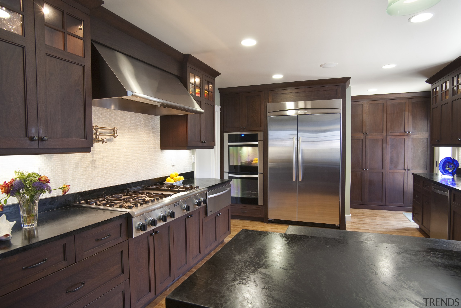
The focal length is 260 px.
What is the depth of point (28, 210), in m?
1.562
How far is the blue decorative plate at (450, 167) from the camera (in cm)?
401.6
